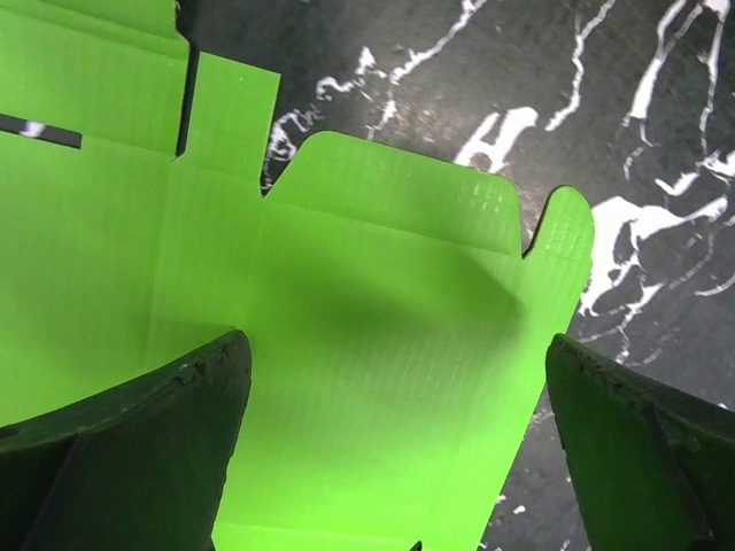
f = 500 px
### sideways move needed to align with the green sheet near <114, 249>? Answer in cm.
Left: 7.8 centimeters

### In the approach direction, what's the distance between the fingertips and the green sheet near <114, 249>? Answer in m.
0.012 meters

